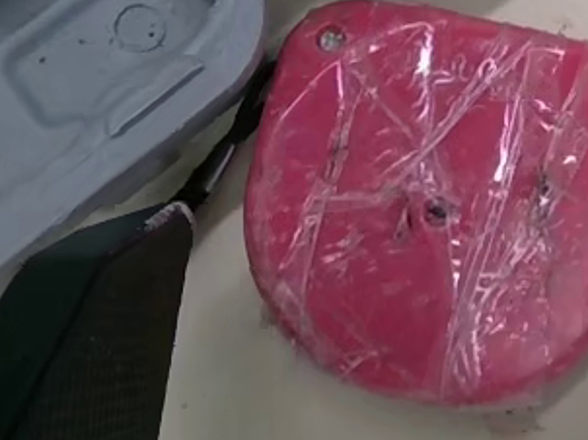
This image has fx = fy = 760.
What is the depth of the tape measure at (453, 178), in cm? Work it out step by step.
Physical size ≈ 5.5 cm
Edges: (425, 400), (474, 18)
Size in pixels = √((474 − 425)² + (400 − 18)²) = 385 px
Distance = focal length × physical size / size in pixels = 760 × 5.5 / 385 = 10.9 cm
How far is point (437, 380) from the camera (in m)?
0.105
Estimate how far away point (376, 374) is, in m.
0.106
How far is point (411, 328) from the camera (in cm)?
10.6
